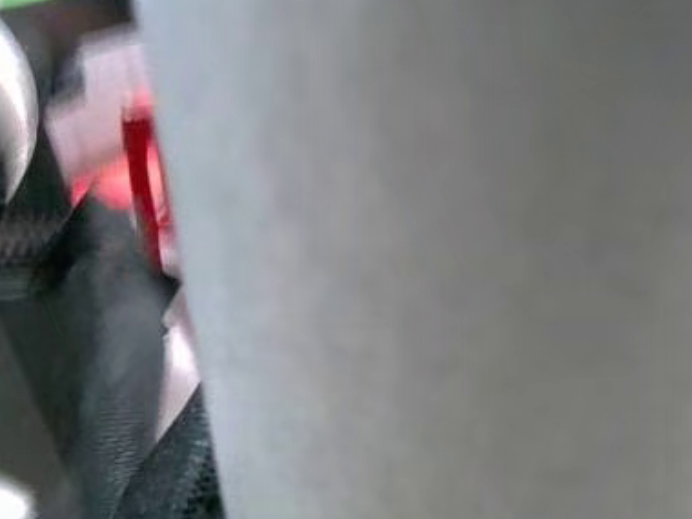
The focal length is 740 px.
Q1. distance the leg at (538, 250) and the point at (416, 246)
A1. about 0.8cm

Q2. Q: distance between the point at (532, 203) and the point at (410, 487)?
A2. about 2.4cm

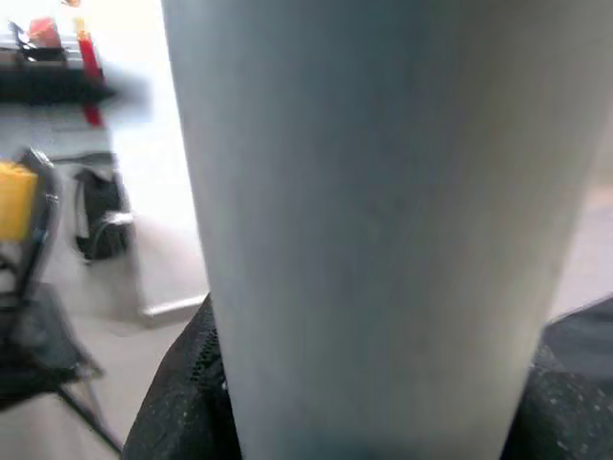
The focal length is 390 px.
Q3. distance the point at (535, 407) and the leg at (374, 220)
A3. about 4.5cm

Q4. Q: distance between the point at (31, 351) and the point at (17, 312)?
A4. about 11.9cm

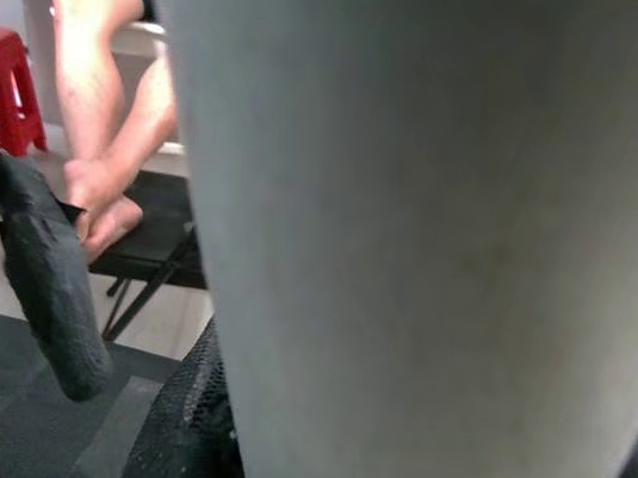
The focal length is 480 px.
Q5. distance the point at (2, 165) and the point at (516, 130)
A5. about 19.0cm

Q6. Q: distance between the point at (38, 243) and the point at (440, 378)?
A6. about 15.1cm

